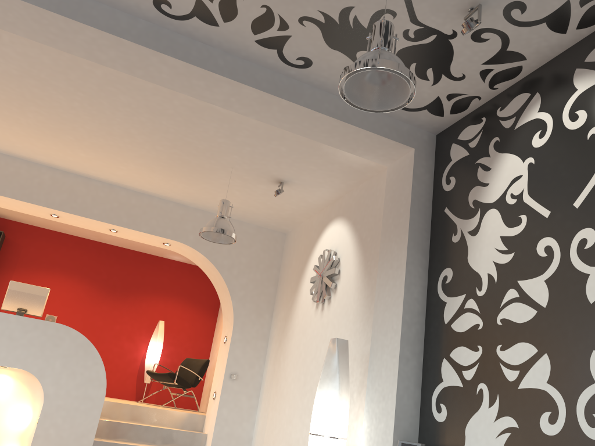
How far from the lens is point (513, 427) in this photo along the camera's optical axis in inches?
110

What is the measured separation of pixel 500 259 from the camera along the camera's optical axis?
3.22 m

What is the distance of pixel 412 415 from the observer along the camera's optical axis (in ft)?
11.5

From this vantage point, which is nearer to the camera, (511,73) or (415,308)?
(511,73)

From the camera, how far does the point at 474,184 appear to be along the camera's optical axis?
3.66 metres

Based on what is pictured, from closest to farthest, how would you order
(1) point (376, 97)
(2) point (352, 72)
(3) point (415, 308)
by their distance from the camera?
(2) point (352, 72) < (1) point (376, 97) < (3) point (415, 308)

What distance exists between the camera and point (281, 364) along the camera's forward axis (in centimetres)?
605

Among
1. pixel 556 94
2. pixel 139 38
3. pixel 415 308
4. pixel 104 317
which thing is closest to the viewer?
pixel 556 94

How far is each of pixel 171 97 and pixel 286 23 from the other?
4.72ft

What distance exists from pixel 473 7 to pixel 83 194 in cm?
494

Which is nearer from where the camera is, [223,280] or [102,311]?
[223,280]

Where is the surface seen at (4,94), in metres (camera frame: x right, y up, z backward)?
(-2.67, 1.18, -4.71)

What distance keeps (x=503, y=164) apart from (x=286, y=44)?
1.67 m

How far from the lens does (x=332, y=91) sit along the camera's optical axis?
3.94 meters

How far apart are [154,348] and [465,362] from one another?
257 inches

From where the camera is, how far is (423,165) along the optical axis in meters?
4.15

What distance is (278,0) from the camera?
10.4 feet

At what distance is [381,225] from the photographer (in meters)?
4.74

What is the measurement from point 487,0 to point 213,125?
2579 mm

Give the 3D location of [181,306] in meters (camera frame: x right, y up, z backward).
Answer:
(-2.10, -1.52, -9.32)

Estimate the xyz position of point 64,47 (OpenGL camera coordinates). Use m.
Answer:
(-1.62, 1.22, -3.58)

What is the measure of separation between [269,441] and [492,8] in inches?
190
